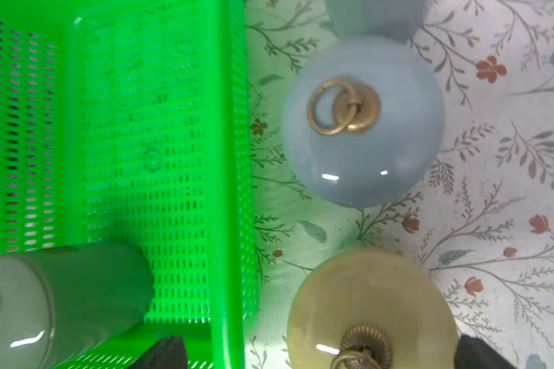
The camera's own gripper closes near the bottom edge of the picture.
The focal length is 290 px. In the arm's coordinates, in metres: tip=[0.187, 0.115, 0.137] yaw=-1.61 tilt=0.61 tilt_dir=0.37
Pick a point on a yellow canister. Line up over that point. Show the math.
Yellow canister: at (372, 341)
Going straight down, the gripper lands at: (343, 319)
Error right in the image ≈ 0.013 m
Error up in the image ≈ -0.005 m
Image right, in the arm's axes = (cos(yaw), sin(yaw)) = (cos(-1.61), sin(-1.61)) = (-0.039, -0.999)
Image up, in the arm's axes = (-sin(yaw), cos(yaw)) = (0.999, -0.039)
Move = error right × image right + error up × image up = 0.013 × (-0.039, -0.999) + (-0.005) × (0.999, -0.039) = (-0.006, -0.013) m
Target = tip + move = (0.187, 0.115) + (-0.006, -0.013) = (0.181, 0.102) m
Distance to move = √((-0.006)² + (-0.013)²) = 0.014 m
Lined up before the move (within 0.02 m)? 0.014 < 0.02, so yes
